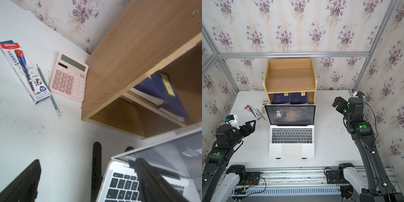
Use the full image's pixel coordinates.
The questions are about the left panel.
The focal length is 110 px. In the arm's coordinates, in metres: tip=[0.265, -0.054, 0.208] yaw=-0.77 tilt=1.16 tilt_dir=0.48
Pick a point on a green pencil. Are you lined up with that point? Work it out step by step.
Green pencil: pixel (48, 89)
Going straight down, the gripper lands at: (32, 174)
Error right in the picture ~ -0.010 m, after correcting for the viewing angle (in raw pixels, the point is right of the landing spot)
Error up in the picture ~ 0.201 m
Picture right, in the arm's axes = (cos(yaw), sin(yaw)) = (cos(-0.77), sin(-0.77)) = (0.718, -0.696)
Picture up, in the arm's axes = (-sin(yaw), cos(yaw)) = (0.696, 0.718)
Move = error right * picture right + error up * picture up = -0.010 * (0.718, -0.696) + 0.201 * (0.696, 0.718) = (0.133, 0.151) m
New position = tip + move = (0.265, -0.054) + (0.133, 0.151) = (0.398, 0.097) m
Distance to move = sqrt(0.133**2 + 0.151**2) = 0.201 m
Lined up (within 0.02 m)? 0.201 >= 0.02, so no
